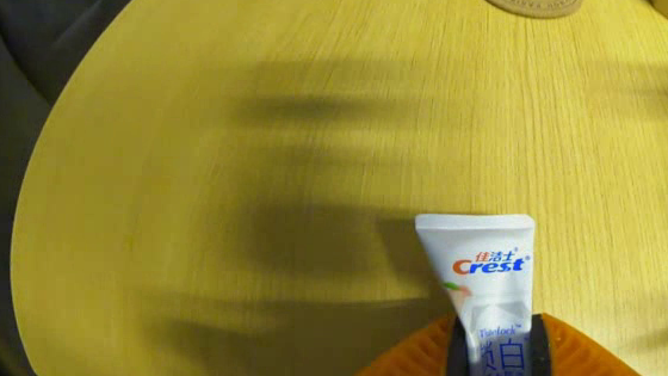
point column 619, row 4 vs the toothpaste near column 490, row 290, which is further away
Point column 619, row 4
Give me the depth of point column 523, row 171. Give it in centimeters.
17.7 centimeters
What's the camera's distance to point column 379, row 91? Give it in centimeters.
22.1 centimeters
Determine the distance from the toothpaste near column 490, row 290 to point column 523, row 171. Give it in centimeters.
9.4 centimeters
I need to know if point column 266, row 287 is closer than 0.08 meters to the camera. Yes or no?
No
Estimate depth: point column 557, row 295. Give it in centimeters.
14.5 centimeters
